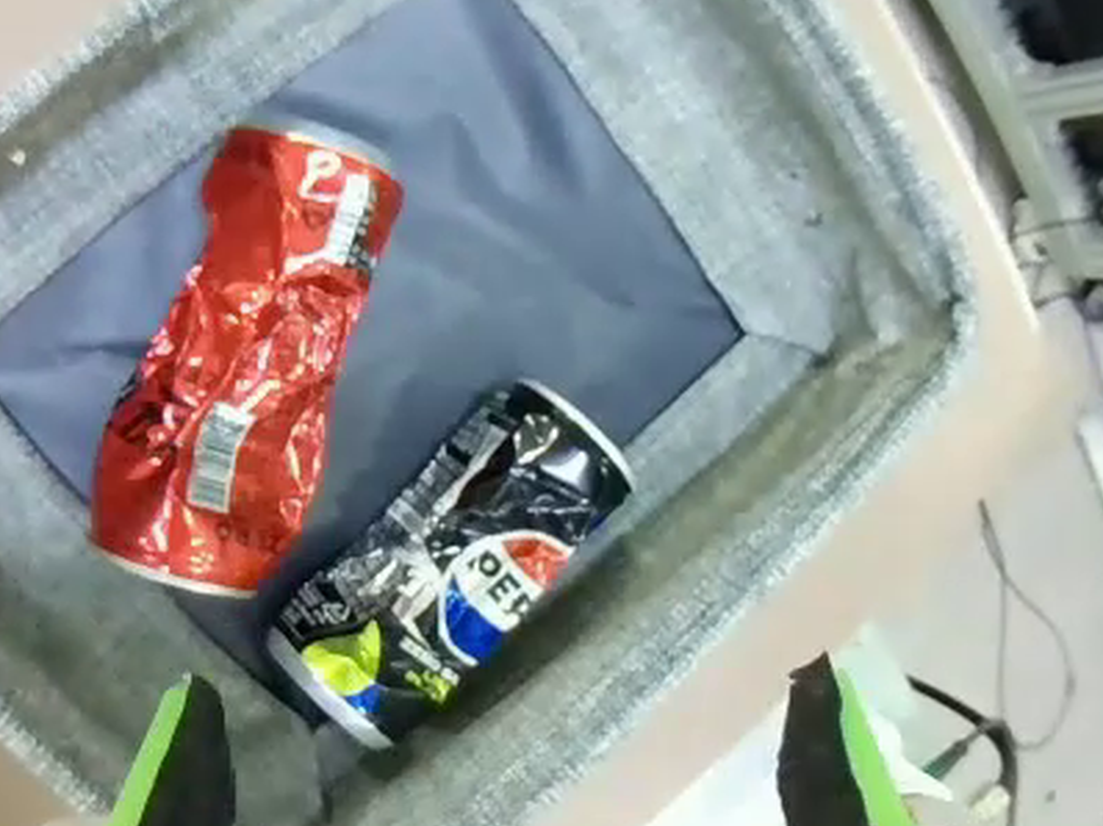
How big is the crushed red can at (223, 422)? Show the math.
Physical size: about 12.5 cm
Edge pixels: (169, 584), (321, 129)
Apparent size = sqrt((321 - 169)^2 + (584 - 129)^2) = 480 px
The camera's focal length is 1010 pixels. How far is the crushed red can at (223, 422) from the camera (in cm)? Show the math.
Depth = focal length * physical size / apparent size = 1010 * 12.5 / 480 = 26.3 cm
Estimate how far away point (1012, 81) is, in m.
1.242
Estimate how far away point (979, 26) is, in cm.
123.2
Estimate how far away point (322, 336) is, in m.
0.256
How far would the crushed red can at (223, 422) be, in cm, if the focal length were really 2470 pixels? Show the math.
Depth = focal length * physical size / apparent size = 2470 * 12.5 / 480 = 64.3 cm
